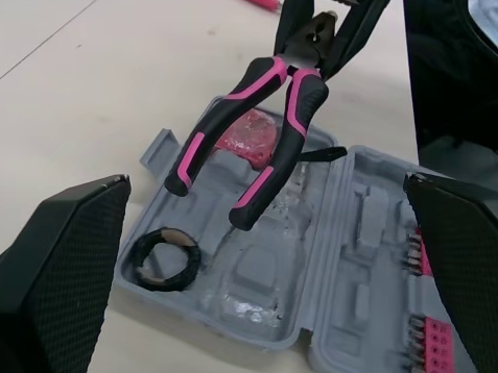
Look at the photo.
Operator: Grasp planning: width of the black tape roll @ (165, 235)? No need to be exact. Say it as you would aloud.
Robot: five centimetres
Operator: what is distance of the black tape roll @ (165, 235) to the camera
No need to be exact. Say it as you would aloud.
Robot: twenty-eight centimetres
